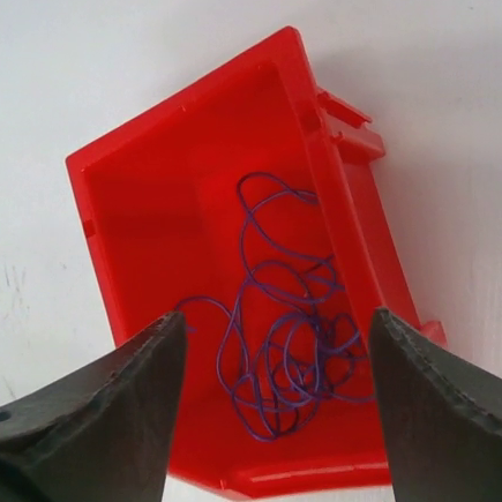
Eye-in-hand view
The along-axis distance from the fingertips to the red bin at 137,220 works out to 8 cm.
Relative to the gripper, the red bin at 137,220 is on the left.
